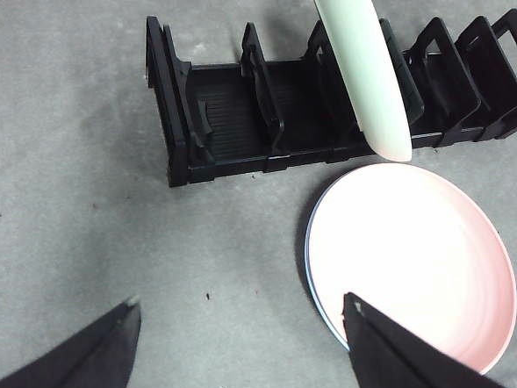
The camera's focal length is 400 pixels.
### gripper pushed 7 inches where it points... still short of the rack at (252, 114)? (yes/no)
yes

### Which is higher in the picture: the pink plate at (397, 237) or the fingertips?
the pink plate at (397, 237)

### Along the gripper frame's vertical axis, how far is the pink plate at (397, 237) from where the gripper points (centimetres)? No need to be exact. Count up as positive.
-9

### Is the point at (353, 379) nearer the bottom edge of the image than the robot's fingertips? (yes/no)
yes

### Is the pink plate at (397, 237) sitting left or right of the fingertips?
right

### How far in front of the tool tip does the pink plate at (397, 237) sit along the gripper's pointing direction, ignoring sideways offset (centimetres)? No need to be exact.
25

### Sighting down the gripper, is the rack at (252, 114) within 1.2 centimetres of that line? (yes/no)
no

